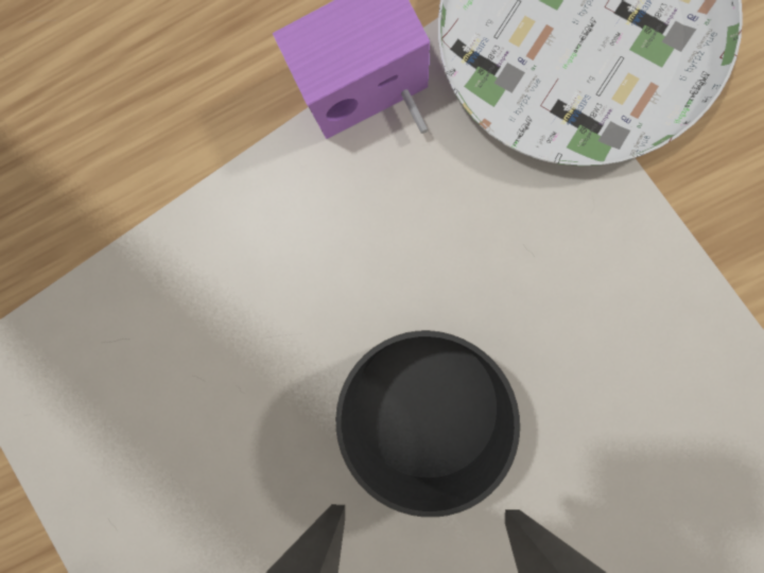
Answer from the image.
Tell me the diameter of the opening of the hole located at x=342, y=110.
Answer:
About 1.8 centimeters.
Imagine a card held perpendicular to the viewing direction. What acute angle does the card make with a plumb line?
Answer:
About 84°.
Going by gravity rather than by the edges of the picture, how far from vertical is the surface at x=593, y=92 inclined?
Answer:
About 90°.
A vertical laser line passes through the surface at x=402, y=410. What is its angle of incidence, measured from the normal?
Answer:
About 0°.
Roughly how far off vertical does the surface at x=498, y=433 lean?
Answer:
About 4°.
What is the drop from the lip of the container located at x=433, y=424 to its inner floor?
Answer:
About 3.6 centimeters.
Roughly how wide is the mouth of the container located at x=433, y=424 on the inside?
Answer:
About 7.8 centimeters.
